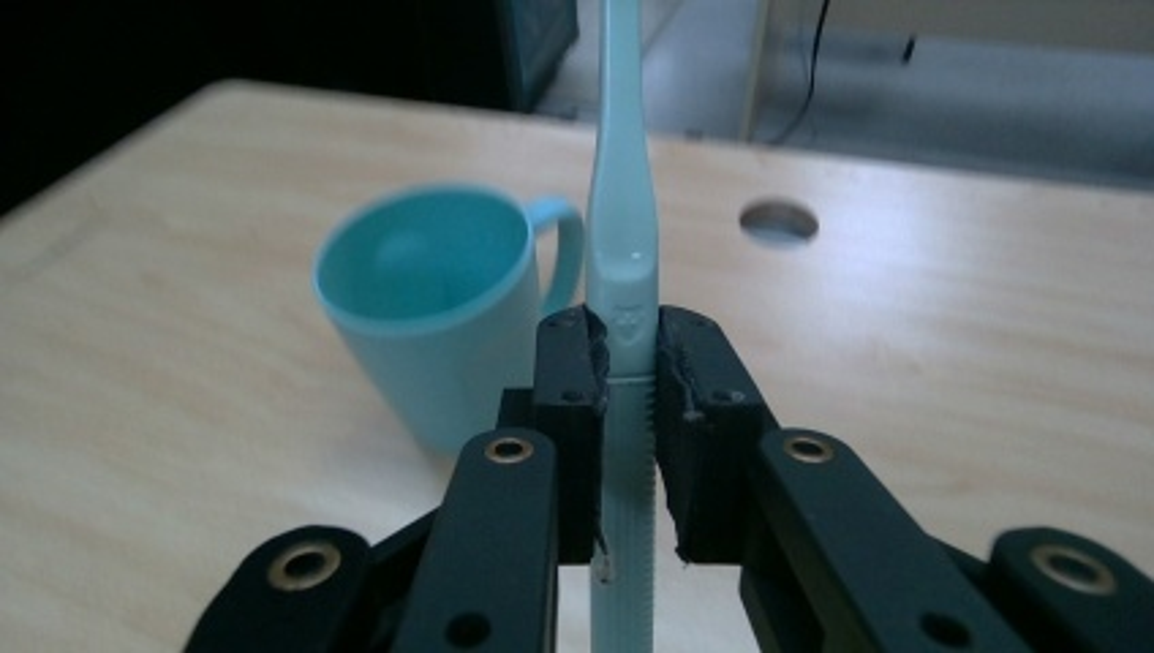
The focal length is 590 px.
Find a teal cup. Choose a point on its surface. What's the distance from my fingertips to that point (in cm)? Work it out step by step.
Where the fingertips would meet: pixel (622, 360), depth ≈ 11.2 cm
Teal cup: pixel (434, 303), depth ≈ 27.9 cm
Ahead = object depth - fingertip depth = 27.9 - 11.2 = 16.7 cm
Right of the fingertips ≈ -7.6 cm
Down from the fingertips ≈ -1.7 cm
Distance = √(ahead² + right² + down²) = √(16.7² + (-7.6)² + (-1.7)²) = 18.4 cm
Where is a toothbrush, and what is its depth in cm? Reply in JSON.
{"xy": [621, 208], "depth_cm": 9.4}
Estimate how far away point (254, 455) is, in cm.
28.9
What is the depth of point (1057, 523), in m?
0.24
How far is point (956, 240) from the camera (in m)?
0.36
